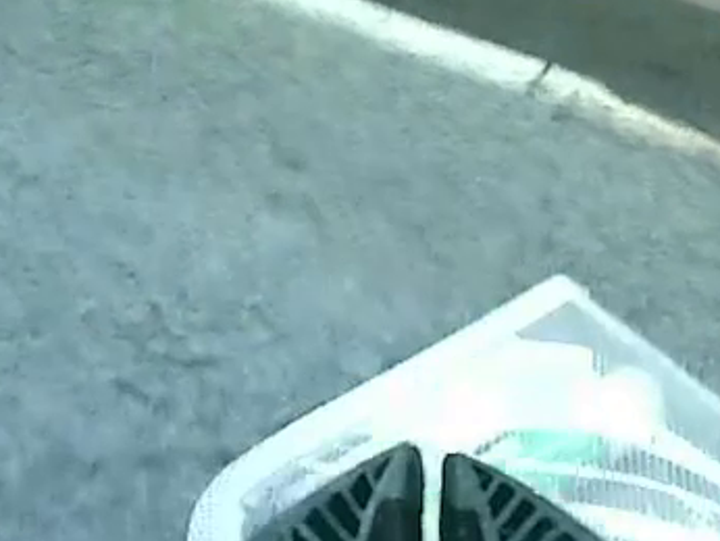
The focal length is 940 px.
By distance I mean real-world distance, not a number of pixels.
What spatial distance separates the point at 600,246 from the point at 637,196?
3.4cm

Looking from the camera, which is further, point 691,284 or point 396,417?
point 691,284

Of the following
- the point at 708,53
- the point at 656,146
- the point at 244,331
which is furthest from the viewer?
the point at 708,53

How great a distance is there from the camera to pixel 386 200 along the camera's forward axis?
31.1 cm

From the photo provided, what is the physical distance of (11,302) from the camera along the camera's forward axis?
0.894 feet

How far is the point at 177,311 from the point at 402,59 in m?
0.159

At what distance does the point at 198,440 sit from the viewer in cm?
23.8

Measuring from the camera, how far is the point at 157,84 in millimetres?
356

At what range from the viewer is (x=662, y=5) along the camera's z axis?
0.428 meters

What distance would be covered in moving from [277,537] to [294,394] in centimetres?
14.5

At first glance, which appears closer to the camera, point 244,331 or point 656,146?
point 244,331

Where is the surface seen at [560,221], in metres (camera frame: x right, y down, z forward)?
(0.067, -0.016, 0.307)

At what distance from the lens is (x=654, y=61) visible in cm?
38.8

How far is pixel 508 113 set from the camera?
1.160 ft

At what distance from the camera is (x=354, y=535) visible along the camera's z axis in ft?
0.361

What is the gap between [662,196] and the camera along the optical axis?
319 millimetres

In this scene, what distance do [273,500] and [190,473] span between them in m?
0.023

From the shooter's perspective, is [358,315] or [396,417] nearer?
[396,417]

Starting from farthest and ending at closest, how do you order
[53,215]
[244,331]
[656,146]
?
[656,146]
[53,215]
[244,331]

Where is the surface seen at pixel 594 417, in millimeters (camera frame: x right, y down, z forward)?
(62, 39, 245)

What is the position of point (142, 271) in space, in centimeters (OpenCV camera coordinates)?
(-6.2, 0.0, 28.3)

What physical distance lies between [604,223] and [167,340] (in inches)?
5.67

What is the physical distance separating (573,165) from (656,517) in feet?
0.481
